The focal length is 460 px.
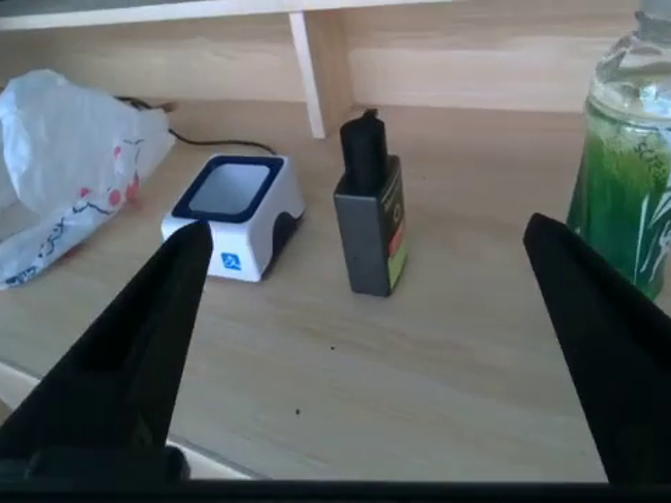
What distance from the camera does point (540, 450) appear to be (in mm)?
271

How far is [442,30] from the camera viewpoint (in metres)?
0.523

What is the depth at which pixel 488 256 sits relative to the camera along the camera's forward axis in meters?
0.396

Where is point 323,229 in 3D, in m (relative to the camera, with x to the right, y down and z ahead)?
(-0.012, -0.021, 0.456)

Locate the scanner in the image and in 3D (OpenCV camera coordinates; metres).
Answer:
(235, 217), at (-0.084, -0.029, 0.385)

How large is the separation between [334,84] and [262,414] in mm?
424

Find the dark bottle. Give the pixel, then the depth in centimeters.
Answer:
(369, 210), 31.1 centimeters

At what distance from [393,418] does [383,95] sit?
44.5 centimetres

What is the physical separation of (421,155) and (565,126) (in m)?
0.161

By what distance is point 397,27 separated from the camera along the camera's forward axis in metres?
0.545

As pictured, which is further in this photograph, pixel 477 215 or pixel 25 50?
pixel 25 50

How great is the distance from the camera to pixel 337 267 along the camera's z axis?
0.417 metres

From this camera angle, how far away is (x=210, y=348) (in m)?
0.369

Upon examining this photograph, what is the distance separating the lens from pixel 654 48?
20.9 cm

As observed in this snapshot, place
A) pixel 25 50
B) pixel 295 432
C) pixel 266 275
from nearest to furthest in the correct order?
pixel 295 432 → pixel 266 275 → pixel 25 50

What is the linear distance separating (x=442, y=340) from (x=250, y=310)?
16.3 centimetres

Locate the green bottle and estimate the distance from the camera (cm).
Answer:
(660, 154), 21.8 cm

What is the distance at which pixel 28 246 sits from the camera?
18.21 inches

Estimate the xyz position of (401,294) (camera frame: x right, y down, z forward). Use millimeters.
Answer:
(56, 36, 380)

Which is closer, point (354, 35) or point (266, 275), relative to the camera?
point (266, 275)
